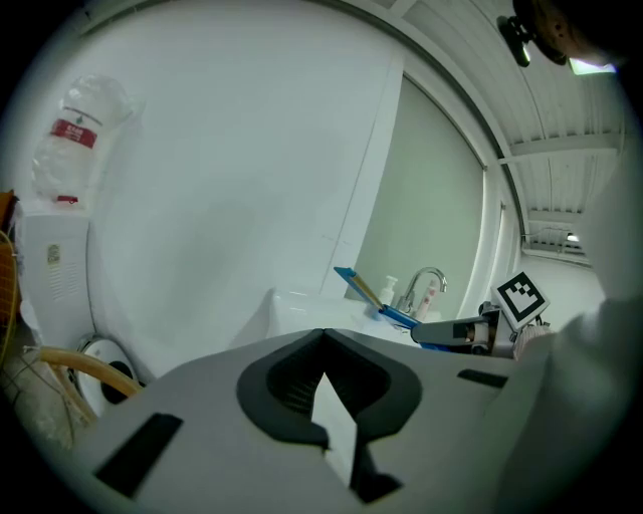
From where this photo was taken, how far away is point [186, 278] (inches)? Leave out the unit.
14.6
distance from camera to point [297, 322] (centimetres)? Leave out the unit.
37.6
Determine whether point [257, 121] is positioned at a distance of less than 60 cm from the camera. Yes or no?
yes
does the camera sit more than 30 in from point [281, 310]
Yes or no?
no
